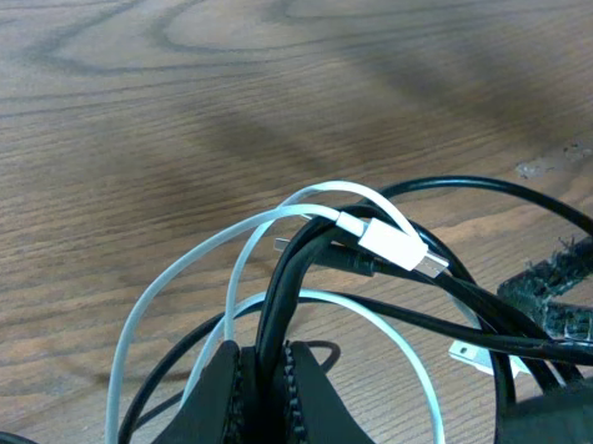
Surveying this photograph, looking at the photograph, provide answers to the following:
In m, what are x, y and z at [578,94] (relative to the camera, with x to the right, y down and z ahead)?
(0.271, -0.124, 0.409)

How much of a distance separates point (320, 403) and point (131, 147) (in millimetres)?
277

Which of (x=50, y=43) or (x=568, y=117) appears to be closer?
(x=50, y=43)

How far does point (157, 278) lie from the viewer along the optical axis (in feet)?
0.885

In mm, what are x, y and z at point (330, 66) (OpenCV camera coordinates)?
(29, -136, 358)

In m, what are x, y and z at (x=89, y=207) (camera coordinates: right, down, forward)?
(-0.147, -0.010, 0.277)

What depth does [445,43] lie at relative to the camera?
394mm

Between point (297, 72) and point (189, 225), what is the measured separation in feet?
0.536

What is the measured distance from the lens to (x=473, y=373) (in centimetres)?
30.1

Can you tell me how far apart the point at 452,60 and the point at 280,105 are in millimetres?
177

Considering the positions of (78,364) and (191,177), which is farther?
(191,177)

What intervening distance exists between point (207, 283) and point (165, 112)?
0.455 ft

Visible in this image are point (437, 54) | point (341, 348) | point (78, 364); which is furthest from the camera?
point (437, 54)

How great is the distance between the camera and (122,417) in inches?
9.55

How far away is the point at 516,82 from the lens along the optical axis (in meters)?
0.397

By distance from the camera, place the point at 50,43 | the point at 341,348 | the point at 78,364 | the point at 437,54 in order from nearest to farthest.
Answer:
the point at 78,364 → the point at 341,348 → the point at 50,43 → the point at 437,54

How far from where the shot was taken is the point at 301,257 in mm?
107

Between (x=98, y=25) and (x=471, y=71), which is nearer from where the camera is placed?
(x=98, y=25)

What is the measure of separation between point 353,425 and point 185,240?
24.1cm

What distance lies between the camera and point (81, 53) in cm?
31.1

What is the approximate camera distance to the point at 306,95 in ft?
1.127

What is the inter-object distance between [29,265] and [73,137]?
98 millimetres

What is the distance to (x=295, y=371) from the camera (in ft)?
0.255
